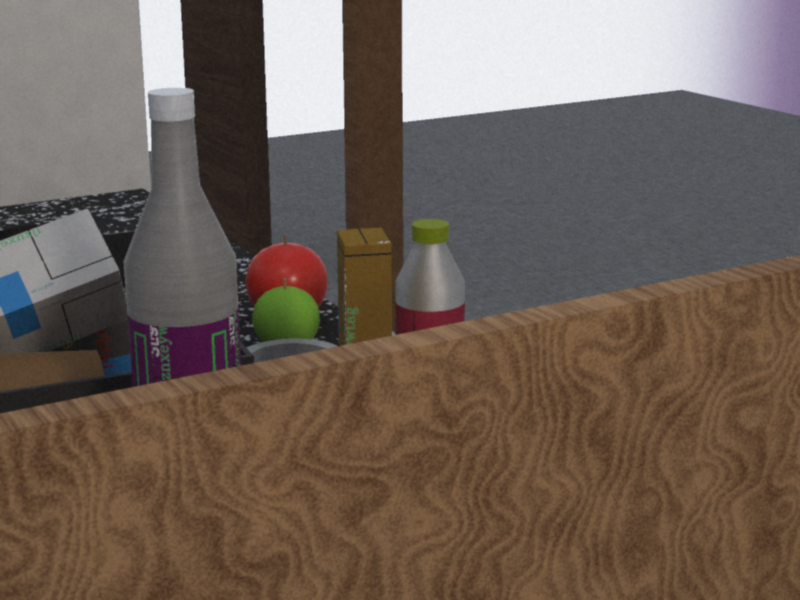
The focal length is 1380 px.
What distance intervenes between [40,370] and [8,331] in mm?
56

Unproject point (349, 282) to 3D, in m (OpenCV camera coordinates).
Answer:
(-0.038, -0.013, 1.038)

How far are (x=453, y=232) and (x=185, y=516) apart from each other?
13.294 ft

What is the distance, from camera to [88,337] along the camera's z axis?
120.8 cm

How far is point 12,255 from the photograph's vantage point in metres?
1.11

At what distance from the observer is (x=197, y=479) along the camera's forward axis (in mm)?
627

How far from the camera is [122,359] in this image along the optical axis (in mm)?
1233

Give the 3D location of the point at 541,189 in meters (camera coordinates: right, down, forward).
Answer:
(0.537, -0.419, 5.223)

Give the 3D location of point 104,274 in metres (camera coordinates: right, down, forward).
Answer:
(-0.237, -0.020, 1.104)

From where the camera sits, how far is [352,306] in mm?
1044

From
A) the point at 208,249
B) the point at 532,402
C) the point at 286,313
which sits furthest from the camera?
the point at 286,313

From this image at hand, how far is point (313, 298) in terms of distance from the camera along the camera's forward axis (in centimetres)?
135.4

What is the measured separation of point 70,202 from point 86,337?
67.1cm

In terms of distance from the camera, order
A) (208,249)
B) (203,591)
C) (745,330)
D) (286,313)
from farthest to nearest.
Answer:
1. (286,313)
2. (208,249)
3. (745,330)
4. (203,591)

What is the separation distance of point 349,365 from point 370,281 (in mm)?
391

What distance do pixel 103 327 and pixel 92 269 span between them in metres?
0.07

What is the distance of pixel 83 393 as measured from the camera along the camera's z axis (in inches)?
40.58

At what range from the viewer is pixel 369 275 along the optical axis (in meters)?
1.04

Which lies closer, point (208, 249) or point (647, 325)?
point (647, 325)

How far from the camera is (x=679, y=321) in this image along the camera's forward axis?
2.464ft

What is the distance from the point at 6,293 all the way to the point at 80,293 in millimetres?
57

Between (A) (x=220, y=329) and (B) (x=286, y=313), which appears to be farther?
(B) (x=286, y=313)

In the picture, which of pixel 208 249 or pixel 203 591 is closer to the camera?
pixel 203 591
